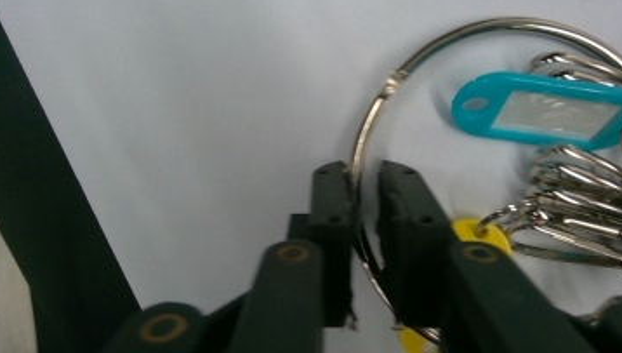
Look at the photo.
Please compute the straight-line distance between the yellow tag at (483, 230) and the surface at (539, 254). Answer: approx. 1.8 centimetres
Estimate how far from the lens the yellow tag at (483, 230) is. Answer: approx. 10.4 centimetres
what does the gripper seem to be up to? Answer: it seems to be grasping a big metal ring, maybe to pick it up.
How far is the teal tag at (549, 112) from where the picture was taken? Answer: approx. 9.2 centimetres
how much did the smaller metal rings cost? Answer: can't tell from the photo
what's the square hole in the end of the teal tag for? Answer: the hole in the teal tag is actually rounded, not square, and it looks meant for a ring to go through.
